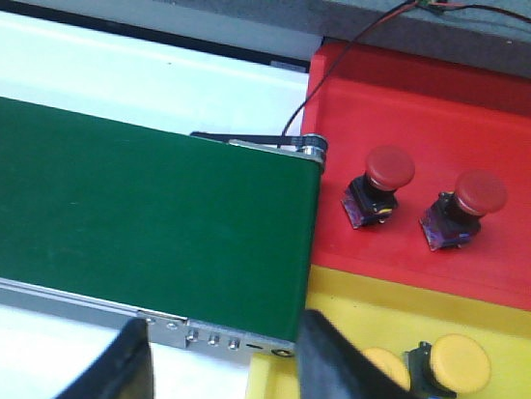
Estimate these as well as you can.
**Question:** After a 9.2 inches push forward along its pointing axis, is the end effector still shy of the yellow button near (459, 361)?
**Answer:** Nope.

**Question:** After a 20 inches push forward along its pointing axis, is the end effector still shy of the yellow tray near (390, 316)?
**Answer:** Nope.

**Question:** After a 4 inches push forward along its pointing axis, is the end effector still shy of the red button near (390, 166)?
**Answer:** Yep.

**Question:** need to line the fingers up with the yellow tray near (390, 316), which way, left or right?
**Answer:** right

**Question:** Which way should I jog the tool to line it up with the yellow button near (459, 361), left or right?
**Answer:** right

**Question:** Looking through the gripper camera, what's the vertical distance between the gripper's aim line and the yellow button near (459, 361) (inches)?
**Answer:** down: 4.8

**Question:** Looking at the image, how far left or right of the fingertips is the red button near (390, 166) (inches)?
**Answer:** right: 5.1

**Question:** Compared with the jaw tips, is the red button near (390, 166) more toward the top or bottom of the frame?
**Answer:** Top.

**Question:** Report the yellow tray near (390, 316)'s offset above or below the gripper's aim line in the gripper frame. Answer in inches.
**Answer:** down: 5.6

